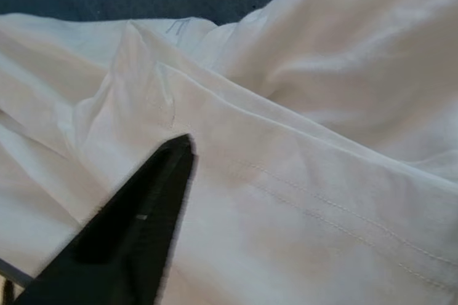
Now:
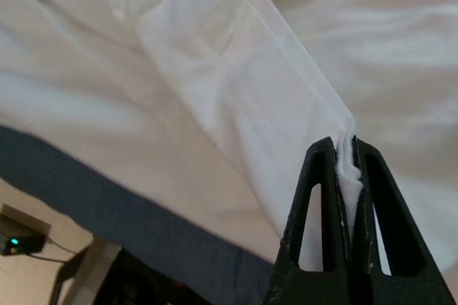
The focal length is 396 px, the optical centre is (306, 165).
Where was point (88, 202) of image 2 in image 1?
hidden
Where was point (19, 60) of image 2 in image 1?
out of view
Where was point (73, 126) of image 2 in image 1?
[24, 250]
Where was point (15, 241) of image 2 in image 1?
hidden
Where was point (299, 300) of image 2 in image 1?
on the gripper
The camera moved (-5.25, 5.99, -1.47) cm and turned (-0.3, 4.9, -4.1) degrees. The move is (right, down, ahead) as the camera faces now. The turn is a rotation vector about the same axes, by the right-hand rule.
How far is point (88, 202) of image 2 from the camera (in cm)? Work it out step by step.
Match in image 1: hidden, so can't triangulate
Estimated depth: about 30.6 cm
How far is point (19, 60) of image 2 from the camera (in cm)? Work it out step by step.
Match in image 1: out of view, so can't triangulate
Estimated depth: about 27.3 cm
